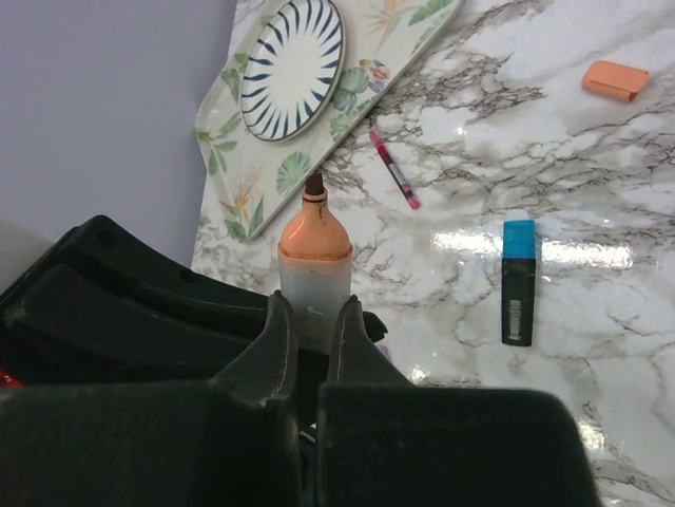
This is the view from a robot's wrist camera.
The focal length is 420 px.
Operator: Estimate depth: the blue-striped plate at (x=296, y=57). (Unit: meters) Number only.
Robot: 0.568
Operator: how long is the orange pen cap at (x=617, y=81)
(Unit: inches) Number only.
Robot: 1.6
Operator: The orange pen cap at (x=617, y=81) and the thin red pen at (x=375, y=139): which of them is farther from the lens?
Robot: thin red pen
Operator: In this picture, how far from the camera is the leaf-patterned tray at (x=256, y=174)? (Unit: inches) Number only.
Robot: 24.2
